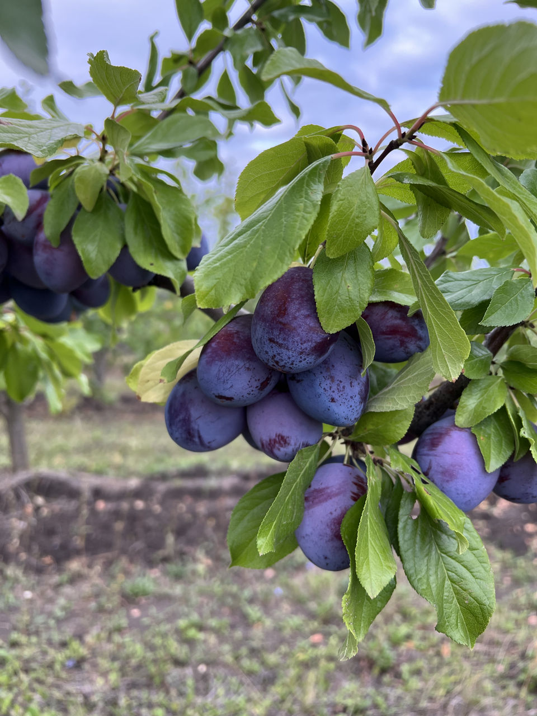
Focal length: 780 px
Is the spot at pixel (517, 466) further back in the scene than the spot at pixel (353, 295)?
Yes
Is the blue-purple plum @ (290, 324) further back in the scene than the spot at pixel (514, 387)?
No
How far away does the green leaf @ (356, 591) sit from the point where this was shot, in inches?
15.0
